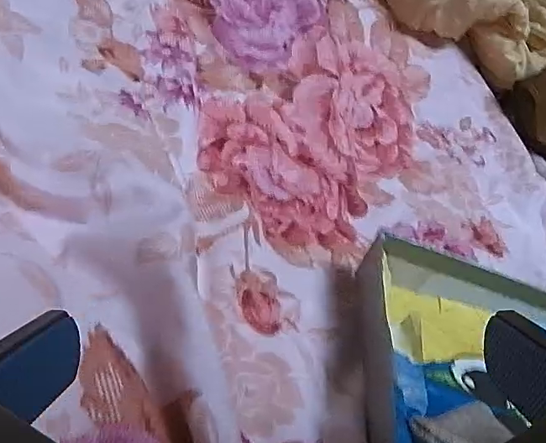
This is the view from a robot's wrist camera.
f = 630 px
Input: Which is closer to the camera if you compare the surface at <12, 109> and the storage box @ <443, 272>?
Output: The surface at <12, 109>.
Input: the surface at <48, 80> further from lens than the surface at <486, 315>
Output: No.
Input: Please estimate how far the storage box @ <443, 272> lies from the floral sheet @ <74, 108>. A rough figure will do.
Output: 249 millimeters.
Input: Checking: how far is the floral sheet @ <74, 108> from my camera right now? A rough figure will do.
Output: 344 millimeters.
